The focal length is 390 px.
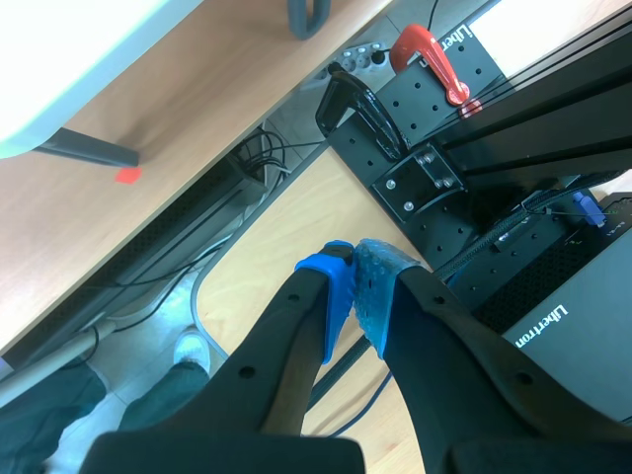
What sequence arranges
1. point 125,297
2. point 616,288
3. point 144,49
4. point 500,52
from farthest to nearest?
1. point 125,297
2. point 500,52
3. point 616,288
4. point 144,49

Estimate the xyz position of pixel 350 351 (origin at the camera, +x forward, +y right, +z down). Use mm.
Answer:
(422, 34, 115)

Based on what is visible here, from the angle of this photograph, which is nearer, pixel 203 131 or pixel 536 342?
pixel 536 342

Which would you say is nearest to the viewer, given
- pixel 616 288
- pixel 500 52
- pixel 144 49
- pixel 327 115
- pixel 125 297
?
pixel 144 49

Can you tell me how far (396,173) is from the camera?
1.320 feet

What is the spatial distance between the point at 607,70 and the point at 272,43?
340mm

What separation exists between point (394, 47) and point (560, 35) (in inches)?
7.12

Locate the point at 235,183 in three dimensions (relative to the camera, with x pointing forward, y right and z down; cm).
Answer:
(59.3, -12.7, -9.5)

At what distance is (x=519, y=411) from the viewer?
2.37 inches

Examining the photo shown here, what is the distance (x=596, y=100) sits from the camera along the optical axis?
6.68 inches

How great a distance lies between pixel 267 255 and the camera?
0.422 meters

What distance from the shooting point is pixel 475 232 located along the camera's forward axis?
16.39 inches

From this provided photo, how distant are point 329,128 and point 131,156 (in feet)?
0.837

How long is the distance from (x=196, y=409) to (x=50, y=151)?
0.959 feet

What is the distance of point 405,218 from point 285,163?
701 mm

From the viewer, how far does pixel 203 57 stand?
41.3cm

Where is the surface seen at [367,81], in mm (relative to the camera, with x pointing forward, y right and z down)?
(1154, 146, -489)

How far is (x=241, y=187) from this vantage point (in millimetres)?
634

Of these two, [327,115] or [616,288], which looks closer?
[616,288]

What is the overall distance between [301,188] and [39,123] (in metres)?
0.246

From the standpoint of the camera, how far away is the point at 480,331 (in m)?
0.079

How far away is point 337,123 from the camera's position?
486 millimetres

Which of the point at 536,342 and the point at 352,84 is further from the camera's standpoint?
the point at 352,84
